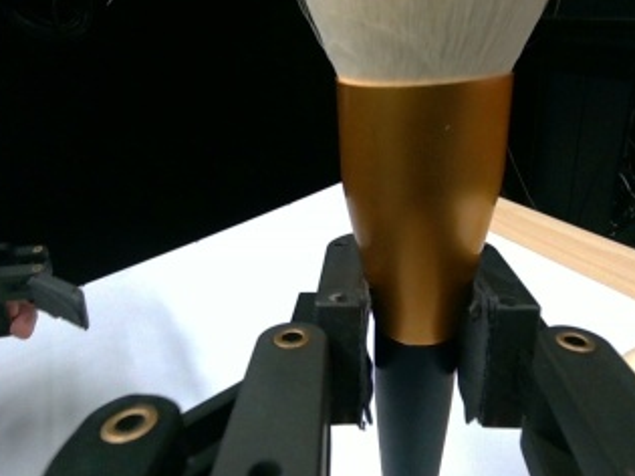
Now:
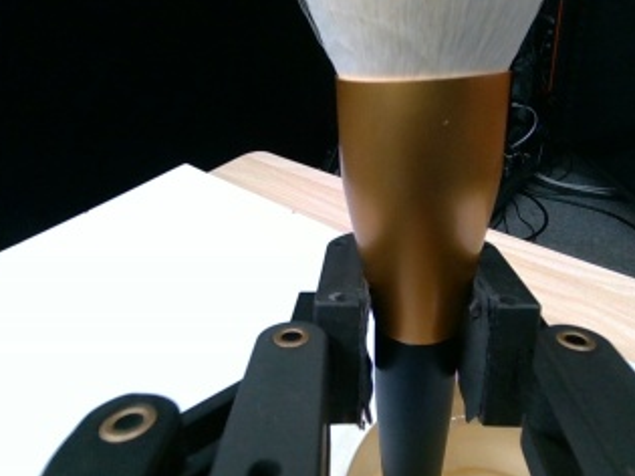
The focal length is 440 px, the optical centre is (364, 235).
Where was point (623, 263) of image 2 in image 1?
out of view
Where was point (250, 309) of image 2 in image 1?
hidden
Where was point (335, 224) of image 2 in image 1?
[504, 237]
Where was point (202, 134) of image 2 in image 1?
hidden
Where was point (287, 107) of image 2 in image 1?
hidden
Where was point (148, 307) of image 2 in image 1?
hidden
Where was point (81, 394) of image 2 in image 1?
hidden
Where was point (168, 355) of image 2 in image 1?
hidden
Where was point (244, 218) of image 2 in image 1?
hidden
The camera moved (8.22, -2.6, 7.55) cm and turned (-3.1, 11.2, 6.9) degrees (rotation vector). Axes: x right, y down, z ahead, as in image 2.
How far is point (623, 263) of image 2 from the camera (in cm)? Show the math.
Same point in image 1: out of view, so can't triangulate
Estimated depth ~ 127.0 cm
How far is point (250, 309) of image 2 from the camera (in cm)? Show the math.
Same point in image 1: hidden, so can't triangulate
Estimated depth ~ 31.6 cm
